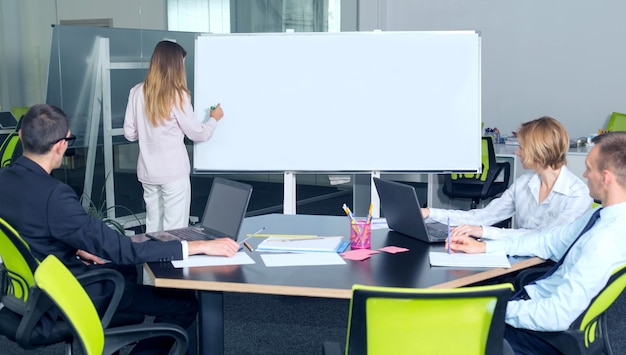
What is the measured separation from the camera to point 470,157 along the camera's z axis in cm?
472

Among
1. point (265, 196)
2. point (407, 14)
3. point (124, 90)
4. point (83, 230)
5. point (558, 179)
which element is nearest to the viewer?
point (83, 230)

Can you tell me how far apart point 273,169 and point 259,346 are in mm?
1309

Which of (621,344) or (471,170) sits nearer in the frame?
(621,344)

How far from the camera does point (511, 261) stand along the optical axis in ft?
9.15

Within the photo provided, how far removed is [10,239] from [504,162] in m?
4.67

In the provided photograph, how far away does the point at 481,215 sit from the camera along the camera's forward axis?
11.7 feet

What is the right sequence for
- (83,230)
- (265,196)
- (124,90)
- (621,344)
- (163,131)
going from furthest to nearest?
(265,196)
(124,90)
(163,131)
(621,344)
(83,230)

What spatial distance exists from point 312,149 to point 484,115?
437cm

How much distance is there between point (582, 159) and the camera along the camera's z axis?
6238 mm

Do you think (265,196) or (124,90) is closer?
(124,90)

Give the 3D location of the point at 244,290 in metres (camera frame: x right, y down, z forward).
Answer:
(-0.23, 0.37, 2.45)

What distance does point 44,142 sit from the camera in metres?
2.71

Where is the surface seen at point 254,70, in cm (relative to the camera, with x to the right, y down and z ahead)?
(-37, -68, 473)

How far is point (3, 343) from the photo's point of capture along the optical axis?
3867 millimetres

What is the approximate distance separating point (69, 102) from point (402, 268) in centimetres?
386

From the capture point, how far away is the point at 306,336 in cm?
398

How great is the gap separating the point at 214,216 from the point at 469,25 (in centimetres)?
607

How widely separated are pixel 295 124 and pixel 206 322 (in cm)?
222

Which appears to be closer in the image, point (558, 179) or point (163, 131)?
point (558, 179)

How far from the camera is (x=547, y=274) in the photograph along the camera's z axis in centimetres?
258

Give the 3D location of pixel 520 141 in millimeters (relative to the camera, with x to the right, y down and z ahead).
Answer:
(918, -159, 3279)

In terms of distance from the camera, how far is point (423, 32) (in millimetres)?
4766
